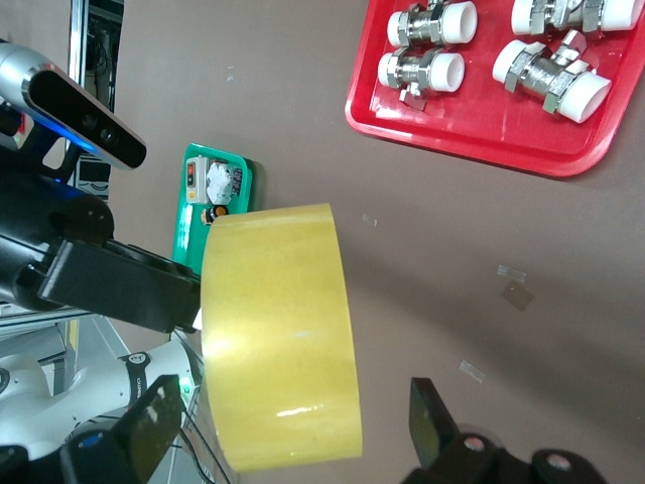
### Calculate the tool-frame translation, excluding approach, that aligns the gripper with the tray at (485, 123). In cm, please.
right by 19.9, up by 16.4

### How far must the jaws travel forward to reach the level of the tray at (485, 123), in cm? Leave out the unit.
30.4

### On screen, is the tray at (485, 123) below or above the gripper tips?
above

